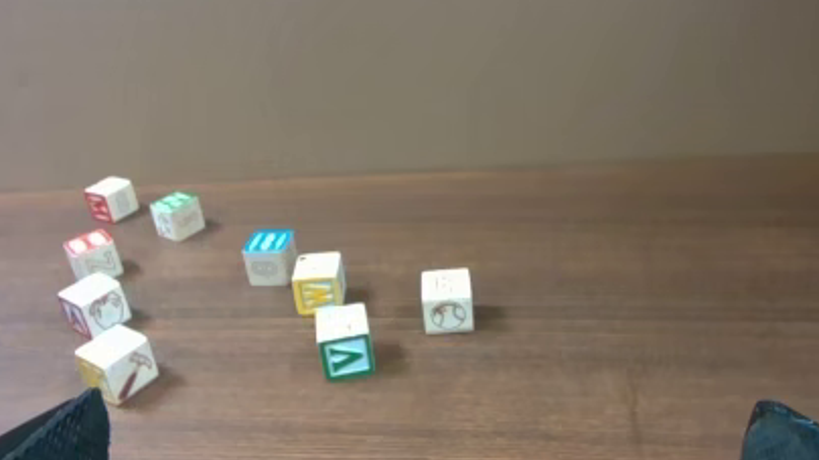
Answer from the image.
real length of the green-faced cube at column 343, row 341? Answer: About 4.1 cm.
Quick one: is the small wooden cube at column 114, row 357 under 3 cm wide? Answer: No.
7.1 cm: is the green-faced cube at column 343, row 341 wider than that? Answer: No.
